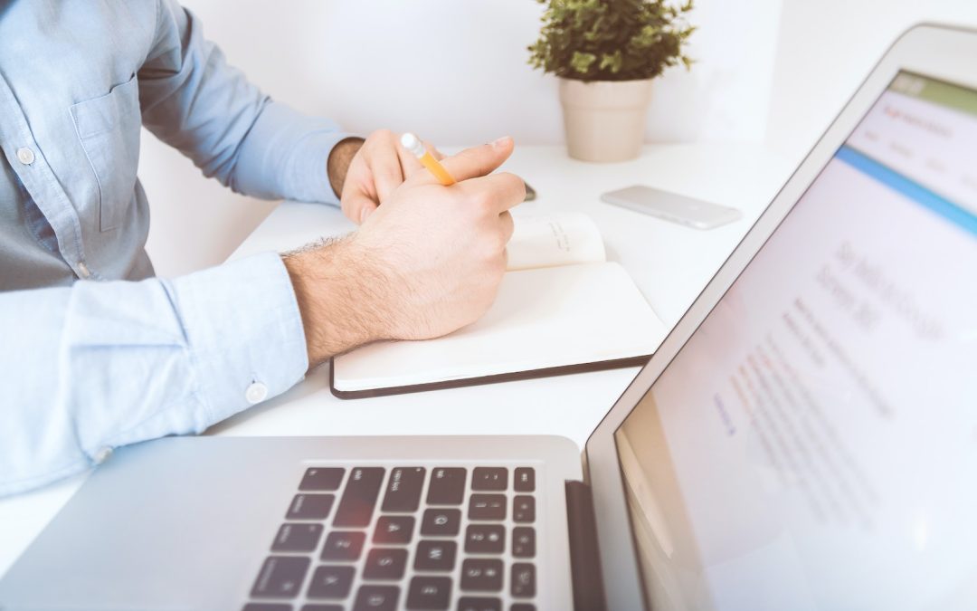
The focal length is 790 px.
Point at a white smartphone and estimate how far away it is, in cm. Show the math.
Location: (672, 206)
Endpoints: (602, 195), (742, 217)
Size in pixels = sqrt((742 - 602)^2 + (217 - 195)^2) = 142 px
Physical size ≈ 12.1 cm
Depth = focal length * physical size / size in pixels = 790 * 12.1 / 142 = 67.3 cm
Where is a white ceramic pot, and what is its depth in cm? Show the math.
Location: (605, 118)
Endpoints: (564, 127), (647, 108)
Size in pixels = sqrt((647 - 564)^2 + (127 - 108)^2) = 85 px
Physical size ≈ 8.7 cm
Depth = focal length * physical size / size in pixels = 790 * 8.7 / 85 = 80.9 cm
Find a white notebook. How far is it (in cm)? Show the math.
Location: (525, 321)
Endpoints: (334, 389), (633, 281)
Size in pixels = sqrt((633 - 334)^2 + (389 - 281)^2) = 318 px
Physical size ≈ 18.7 cm
Depth = focal length * physical size / size in pixels = 790 * 18.7 / 318 = 46.5 cm
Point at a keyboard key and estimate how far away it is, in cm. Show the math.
Location: (359, 498)
Endpoints: (345, 527), (374, 466)
Size in pixels = sqrt((374 - 345)^2 + (527 - 466)^2) = 68 px
Physical size ≈ 2.9 cm
Depth = focal length * physical size / size in pixels = 790 * 2.9 / 68 = 33.7 cm
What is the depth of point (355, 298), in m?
0.455
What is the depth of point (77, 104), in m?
0.582
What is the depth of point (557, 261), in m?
0.559
